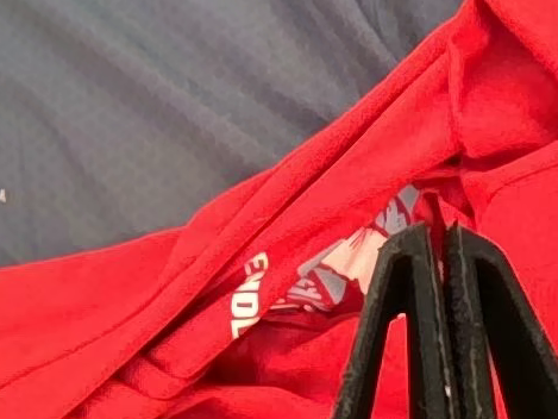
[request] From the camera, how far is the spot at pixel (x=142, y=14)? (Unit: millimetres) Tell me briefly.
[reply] Estimated at 402 mm.
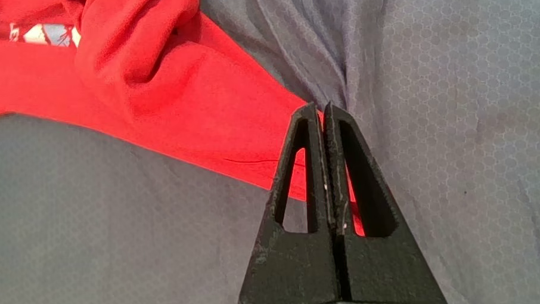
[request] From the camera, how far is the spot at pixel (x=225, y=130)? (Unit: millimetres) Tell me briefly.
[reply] Estimated at 302 mm.
